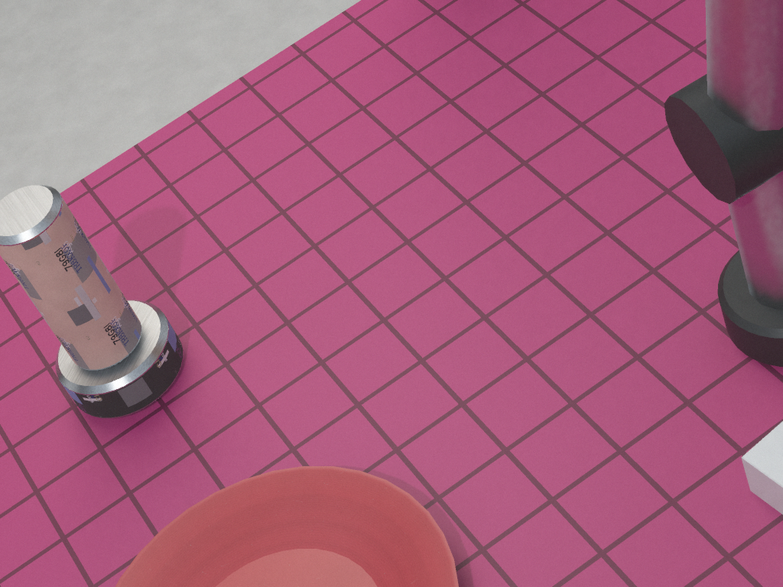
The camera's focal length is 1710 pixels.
camera-nearest of the spot at pixel <335, 513> and the spot at pixel <511, 66> - the spot at pixel <335, 513>
shallower of the spot at pixel <94, 238> and the can seen at <66, 278> - the can seen at <66, 278>
the spot at pixel <170, 557> range from camera - 106 cm
the spot at pixel <15, 287> vs the spot at pixel <80, 61> nearer - the spot at pixel <15, 287>
Euclidean the can seen at <66, 278>–the spot at pixel <335, 513> - 23 cm
distance from the spot at pixel <80, 61> to the spot at pixel <511, 66> - 186 cm
measured depth of the spot at pixel <557, 196> - 119 cm
